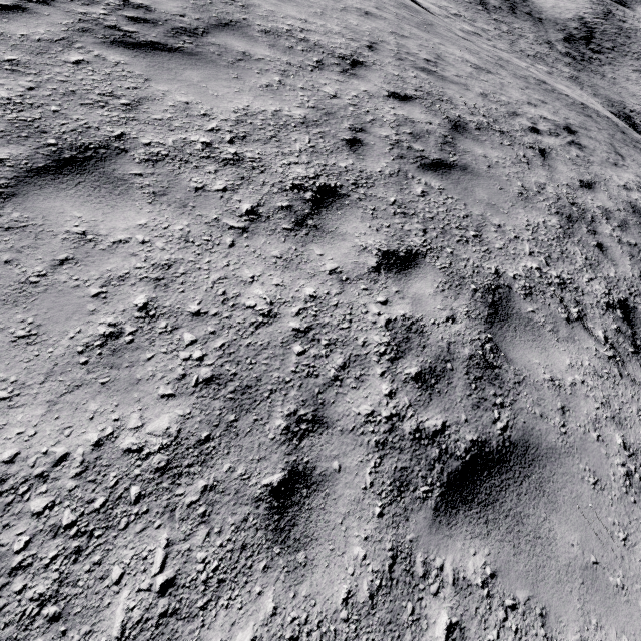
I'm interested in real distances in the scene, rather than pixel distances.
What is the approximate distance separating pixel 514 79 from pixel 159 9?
10.8 meters

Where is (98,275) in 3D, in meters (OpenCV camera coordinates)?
(-1.52, -0.31, 2.20)

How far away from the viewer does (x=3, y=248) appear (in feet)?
6.92

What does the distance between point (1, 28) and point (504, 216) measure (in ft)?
20.4

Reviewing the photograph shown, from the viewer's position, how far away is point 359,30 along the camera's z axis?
7.04 metres

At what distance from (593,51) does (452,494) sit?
85.9 meters

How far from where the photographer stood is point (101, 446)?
1689 millimetres

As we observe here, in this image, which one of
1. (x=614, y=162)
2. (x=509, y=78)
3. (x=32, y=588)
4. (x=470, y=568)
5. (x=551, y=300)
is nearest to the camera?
(x=32, y=588)

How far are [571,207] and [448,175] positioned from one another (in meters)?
2.57

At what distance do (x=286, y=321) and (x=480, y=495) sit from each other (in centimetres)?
181

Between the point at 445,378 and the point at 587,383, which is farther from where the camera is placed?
the point at 587,383

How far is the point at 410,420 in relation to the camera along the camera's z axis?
2316mm

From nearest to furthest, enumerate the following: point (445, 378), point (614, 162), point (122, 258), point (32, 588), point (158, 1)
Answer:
point (32, 588), point (122, 258), point (445, 378), point (158, 1), point (614, 162)

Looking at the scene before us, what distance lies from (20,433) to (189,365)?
853mm

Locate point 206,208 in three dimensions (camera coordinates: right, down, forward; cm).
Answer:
(-100, -98, 282)

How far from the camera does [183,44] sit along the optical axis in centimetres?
431

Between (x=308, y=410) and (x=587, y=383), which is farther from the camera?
(x=587, y=383)

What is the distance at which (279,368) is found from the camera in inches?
87.2

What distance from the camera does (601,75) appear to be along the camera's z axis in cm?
5000

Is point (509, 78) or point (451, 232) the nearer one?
point (451, 232)

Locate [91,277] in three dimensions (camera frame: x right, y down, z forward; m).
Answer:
(-1.55, -0.29, 2.17)

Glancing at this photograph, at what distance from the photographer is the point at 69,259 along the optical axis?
2199 millimetres

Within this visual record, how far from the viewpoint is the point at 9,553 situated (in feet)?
4.57
